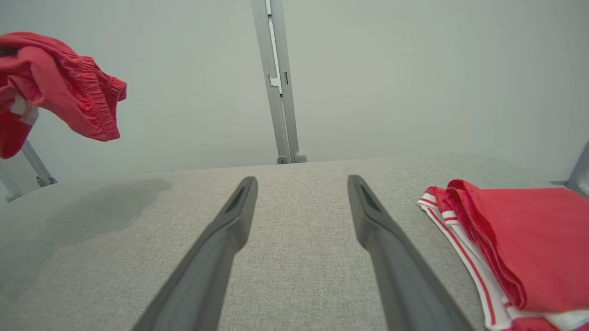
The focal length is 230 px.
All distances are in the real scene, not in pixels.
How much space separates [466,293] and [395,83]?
1.968ft

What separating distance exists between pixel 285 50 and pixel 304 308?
636mm

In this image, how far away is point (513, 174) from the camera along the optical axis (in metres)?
0.349

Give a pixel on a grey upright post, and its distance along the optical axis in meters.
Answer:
(276,82), 0.684 meters

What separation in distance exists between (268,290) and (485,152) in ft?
2.764

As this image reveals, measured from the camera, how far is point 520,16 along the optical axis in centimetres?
54.8

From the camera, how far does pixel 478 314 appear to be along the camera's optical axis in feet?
0.575

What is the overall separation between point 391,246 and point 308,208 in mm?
241

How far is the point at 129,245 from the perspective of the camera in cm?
28.3

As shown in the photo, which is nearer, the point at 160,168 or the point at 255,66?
the point at 255,66

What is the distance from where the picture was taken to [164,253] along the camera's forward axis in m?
0.264

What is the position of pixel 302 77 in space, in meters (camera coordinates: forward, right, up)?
(0.675, 0.024, 0.259)

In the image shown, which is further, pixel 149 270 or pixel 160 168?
pixel 160 168

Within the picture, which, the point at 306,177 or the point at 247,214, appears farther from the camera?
the point at 306,177

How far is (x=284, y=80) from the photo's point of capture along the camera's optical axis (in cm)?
68.2

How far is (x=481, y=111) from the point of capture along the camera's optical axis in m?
0.668

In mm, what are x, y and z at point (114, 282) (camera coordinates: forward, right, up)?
(236, -193, -127)

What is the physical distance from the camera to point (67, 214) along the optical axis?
0.370 metres
